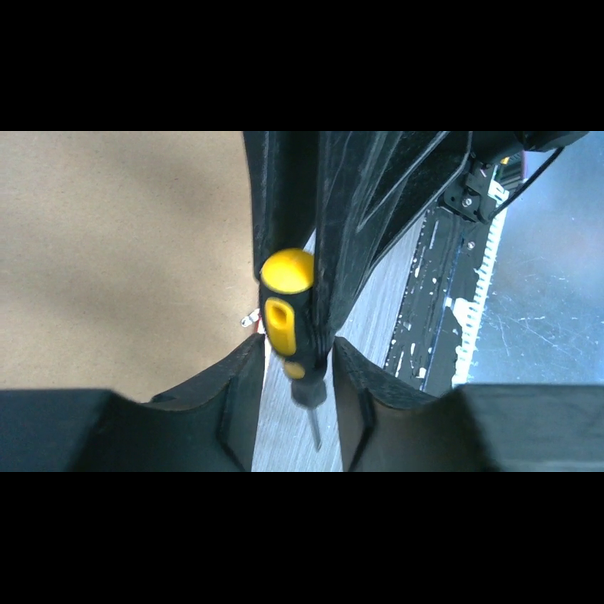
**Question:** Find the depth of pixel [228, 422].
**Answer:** about 0.073 m

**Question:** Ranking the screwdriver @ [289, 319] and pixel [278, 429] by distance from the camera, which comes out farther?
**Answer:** pixel [278, 429]

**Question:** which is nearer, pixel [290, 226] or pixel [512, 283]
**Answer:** pixel [290, 226]

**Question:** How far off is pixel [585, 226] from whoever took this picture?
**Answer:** about 0.490 m

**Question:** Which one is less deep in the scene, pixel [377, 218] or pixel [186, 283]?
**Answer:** pixel [377, 218]

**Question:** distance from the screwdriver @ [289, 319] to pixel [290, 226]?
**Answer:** about 0.033 m

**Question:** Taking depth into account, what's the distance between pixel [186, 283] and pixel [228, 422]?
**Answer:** about 0.212 m

